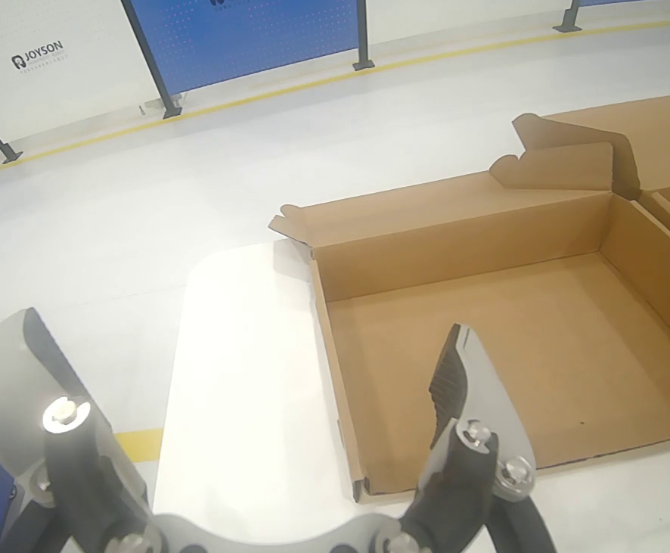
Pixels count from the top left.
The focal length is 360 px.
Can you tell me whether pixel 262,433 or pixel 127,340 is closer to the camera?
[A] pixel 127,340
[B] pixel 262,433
B
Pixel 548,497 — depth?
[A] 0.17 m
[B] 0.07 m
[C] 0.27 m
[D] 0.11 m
C
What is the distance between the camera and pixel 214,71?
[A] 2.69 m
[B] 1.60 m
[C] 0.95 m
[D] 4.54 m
A
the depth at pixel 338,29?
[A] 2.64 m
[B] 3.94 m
A
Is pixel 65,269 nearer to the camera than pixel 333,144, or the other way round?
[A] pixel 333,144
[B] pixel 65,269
B
